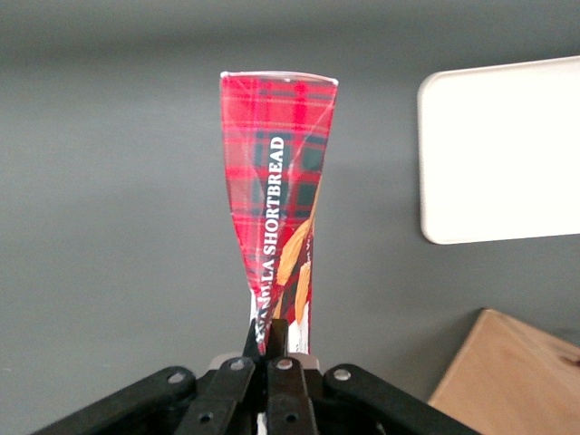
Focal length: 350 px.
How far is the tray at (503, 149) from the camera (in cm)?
53.5
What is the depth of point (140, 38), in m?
0.54
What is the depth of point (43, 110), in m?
0.57
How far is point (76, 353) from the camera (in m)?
0.67
